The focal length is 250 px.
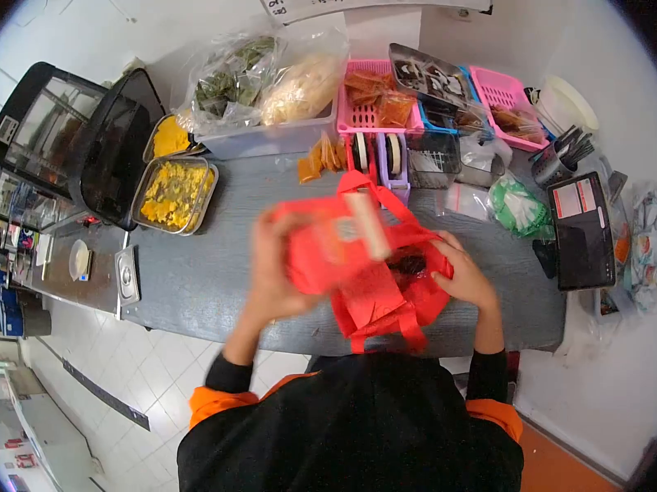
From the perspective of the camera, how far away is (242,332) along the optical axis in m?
0.268

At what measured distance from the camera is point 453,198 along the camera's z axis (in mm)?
506

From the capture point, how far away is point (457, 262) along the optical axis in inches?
12.85

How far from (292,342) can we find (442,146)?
580mm

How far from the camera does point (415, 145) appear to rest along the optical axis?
1.823 feet

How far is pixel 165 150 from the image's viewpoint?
0.632 meters

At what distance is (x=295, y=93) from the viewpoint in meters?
0.423

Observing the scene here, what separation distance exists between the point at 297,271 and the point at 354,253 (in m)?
0.061

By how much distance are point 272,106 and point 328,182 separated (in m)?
0.216

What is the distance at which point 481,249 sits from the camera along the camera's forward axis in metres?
0.464

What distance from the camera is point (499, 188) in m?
0.491

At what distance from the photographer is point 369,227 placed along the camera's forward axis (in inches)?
10.52

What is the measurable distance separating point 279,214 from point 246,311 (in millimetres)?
113

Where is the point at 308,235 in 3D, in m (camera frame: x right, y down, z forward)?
(-0.019, -0.010, 0.234)

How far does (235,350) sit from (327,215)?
0.197 metres

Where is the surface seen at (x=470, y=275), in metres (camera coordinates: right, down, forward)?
(0.198, 0.039, 0.310)

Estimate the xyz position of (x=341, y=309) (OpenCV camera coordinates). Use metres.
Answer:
(0.022, 0.105, 0.409)
